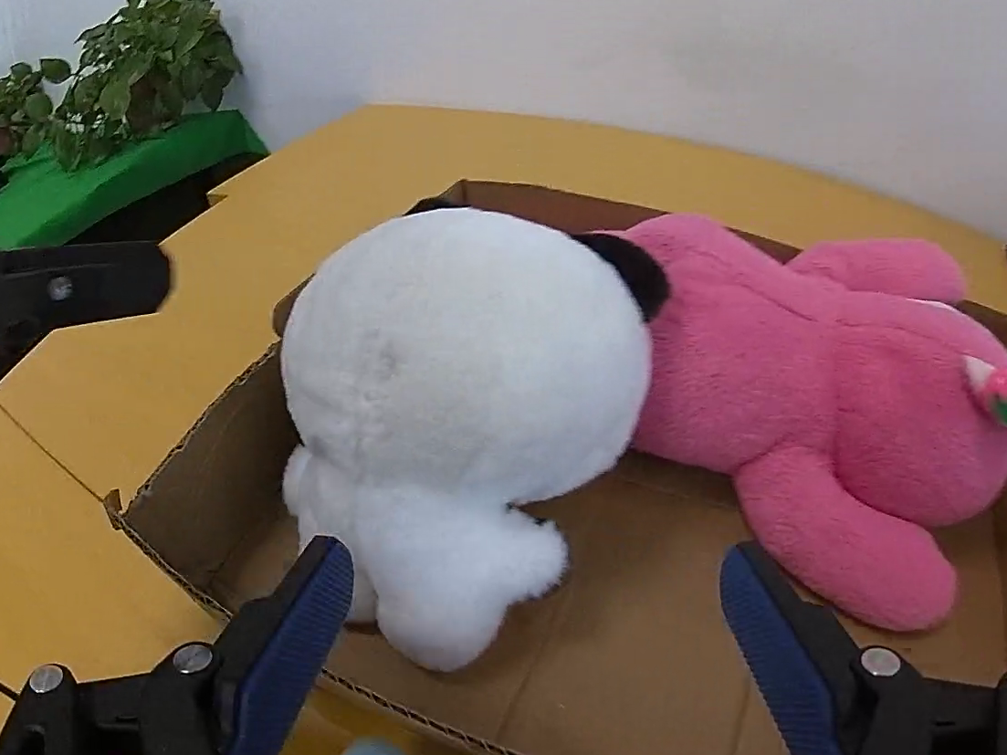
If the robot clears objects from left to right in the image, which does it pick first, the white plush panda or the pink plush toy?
the white plush panda

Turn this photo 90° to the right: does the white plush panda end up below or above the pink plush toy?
above

